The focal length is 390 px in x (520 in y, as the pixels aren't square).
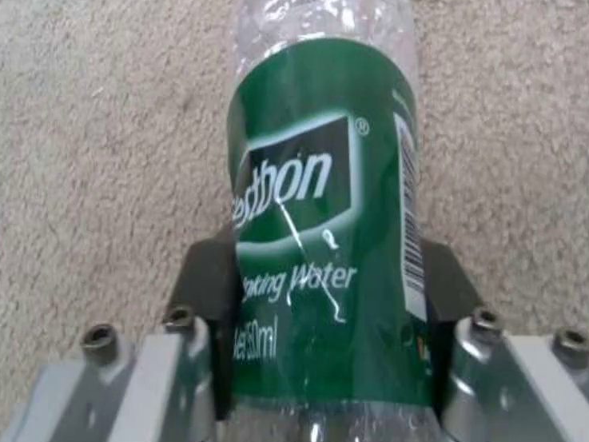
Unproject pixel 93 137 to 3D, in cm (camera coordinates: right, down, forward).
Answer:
(-9.9, -3.1, 18.8)

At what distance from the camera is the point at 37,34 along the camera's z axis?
0.720ft

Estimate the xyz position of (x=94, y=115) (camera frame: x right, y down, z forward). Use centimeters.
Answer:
(-10.0, -4.0, 19.2)

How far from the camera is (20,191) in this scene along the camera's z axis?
0.187 meters

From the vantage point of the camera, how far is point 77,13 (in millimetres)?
218

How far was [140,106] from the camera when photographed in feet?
0.618

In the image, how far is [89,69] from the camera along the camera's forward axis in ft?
0.665

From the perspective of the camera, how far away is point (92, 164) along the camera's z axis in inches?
7.22

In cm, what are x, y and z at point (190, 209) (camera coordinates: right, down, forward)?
(-4.4, -0.4, 16.5)

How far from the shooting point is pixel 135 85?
0.193m

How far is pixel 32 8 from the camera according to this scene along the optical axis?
0.747 ft

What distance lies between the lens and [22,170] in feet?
0.626
